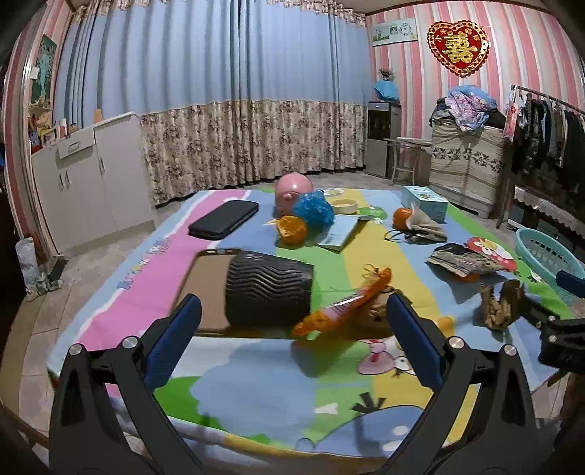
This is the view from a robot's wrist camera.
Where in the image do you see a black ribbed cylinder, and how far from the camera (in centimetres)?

(269,291), 18 cm

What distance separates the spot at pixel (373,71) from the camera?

About 256 cm

